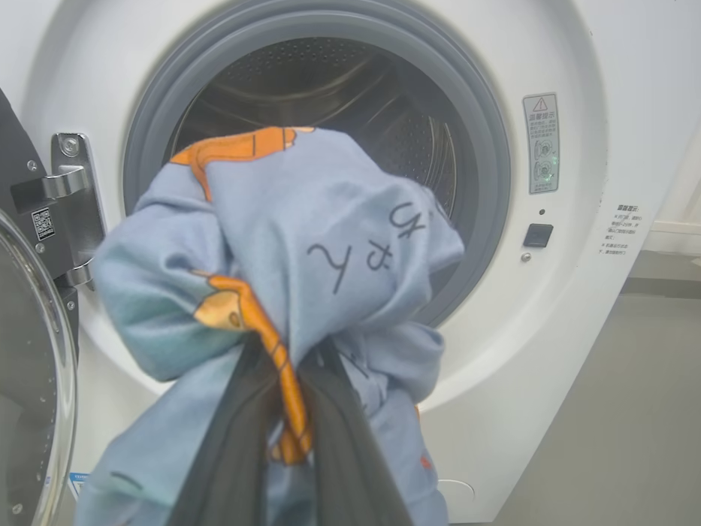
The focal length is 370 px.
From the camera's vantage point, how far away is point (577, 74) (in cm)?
28.5

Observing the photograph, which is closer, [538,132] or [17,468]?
[17,468]

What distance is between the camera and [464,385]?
40.7cm

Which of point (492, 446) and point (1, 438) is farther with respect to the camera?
point (492, 446)

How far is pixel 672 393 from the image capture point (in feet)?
2.909

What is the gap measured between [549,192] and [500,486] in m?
0.388

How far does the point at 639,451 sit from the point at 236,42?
92.5 cm

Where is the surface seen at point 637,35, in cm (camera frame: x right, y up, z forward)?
(20.0, 15.9, 26.9)

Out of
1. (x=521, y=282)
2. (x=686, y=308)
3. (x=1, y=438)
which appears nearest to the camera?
(x=1, y=438)

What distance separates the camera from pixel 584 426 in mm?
772

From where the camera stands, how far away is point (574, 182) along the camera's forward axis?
33.3cm

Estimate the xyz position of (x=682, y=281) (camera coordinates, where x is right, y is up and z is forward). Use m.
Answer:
(1.102, -0.060, 1.342)

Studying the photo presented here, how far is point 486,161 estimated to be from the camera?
313 mm

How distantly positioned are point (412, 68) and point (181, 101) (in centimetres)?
17.1

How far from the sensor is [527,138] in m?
0.311

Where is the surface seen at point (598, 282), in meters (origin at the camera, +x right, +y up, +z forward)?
(0.226, -0.017, 0.367)

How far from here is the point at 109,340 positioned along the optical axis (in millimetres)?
322

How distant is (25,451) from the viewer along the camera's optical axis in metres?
0.175

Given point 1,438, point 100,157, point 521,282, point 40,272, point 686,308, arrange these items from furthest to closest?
1. point 686,308
2. point 521,282
3. point 100,157
4. point 1,438
5. point 40,272

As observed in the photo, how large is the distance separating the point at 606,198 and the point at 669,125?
68 mm

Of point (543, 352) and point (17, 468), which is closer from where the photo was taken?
point (17, 468)

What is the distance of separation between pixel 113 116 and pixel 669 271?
5.521 feet

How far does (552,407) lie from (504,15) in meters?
0.397
